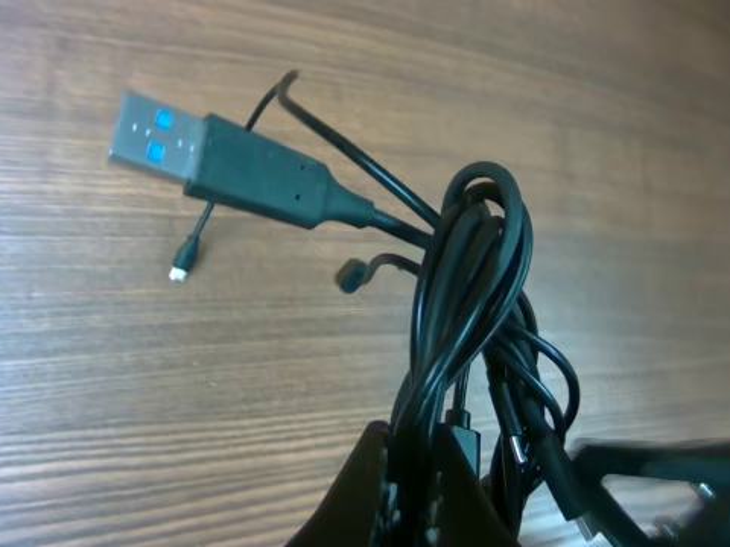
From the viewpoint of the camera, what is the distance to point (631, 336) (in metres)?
0.421

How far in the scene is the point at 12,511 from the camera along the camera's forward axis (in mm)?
262

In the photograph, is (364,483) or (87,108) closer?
(364,483)

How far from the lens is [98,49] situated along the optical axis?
309mm

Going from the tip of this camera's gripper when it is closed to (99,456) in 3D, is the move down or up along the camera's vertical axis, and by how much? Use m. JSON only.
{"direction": "down", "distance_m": 0.064}

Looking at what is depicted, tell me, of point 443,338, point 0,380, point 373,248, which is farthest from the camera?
point 373,248

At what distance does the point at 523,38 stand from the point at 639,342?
0.965 ft

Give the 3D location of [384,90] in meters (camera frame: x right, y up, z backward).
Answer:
(0.015, 0.138, -0.371)

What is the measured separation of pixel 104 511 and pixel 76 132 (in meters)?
0.210

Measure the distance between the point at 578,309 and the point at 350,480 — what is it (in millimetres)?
383

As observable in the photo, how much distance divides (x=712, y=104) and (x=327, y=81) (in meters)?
0.449

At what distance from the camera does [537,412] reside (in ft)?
0.472

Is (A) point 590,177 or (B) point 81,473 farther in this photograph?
(A) point 590,177

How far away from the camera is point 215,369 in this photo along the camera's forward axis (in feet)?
0.994

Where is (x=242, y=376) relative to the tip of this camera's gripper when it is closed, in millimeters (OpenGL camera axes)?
(-82, -28, -212)

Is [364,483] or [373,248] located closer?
[364,483]

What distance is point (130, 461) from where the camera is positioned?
11.08 inches

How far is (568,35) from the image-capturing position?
450mm

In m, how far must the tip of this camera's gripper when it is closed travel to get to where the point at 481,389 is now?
0.283

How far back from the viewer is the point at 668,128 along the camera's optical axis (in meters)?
0.482

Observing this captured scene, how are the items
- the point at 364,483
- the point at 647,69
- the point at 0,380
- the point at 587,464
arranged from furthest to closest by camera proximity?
the point at 647,69 > the point at 0,380 > the point at 587,464 > the point at 364,483

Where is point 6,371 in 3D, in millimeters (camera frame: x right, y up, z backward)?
(-183, -50, -270)

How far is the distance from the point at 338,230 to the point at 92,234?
144 mm

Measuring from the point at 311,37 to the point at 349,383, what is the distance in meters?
0.245

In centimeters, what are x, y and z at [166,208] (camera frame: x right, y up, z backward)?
(-11.8, 3.9, -30.8)

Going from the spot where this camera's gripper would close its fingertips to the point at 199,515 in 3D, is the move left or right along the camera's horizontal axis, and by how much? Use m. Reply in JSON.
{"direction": "left", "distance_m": 0.101}

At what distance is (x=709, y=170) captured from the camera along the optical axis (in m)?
0.495
